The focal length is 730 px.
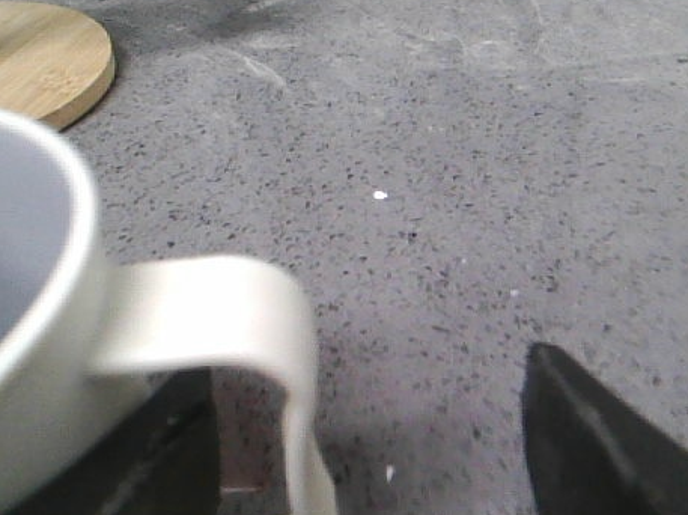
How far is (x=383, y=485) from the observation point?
0.167 metres

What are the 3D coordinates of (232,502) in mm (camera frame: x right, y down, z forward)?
(-24, 53, 166)

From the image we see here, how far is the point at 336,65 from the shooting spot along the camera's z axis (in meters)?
0.326

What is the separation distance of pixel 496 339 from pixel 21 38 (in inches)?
10.16

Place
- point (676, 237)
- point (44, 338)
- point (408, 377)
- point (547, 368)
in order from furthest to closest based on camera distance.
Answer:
point (676, 237)
point (408, 377)
point (547, 368)
point (44, 338)

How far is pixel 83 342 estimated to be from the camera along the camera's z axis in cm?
8.9

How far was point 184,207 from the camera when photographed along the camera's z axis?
0.827 ft

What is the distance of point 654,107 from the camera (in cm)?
27.8

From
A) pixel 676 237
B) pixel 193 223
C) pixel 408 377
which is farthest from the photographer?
pixel 193 223

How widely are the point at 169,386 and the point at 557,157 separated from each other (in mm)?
191

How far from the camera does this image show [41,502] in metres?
0.079

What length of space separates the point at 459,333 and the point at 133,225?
0.116m

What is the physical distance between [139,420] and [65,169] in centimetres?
3.5

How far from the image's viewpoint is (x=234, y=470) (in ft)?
0.565

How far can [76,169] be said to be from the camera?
0.331 feet

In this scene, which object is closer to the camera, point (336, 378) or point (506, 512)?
point (506, 512)

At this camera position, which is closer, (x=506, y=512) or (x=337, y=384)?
(x=506, y=512)

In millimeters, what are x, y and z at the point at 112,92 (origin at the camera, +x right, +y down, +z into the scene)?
(-100, -71, 319)

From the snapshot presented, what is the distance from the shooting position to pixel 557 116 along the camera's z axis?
0.913ft

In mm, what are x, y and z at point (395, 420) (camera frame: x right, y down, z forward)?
(12, 39, 179)

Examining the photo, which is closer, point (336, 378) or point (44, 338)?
point (44, 338)

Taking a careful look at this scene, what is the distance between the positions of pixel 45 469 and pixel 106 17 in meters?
0.344

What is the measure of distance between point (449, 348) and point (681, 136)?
134mm
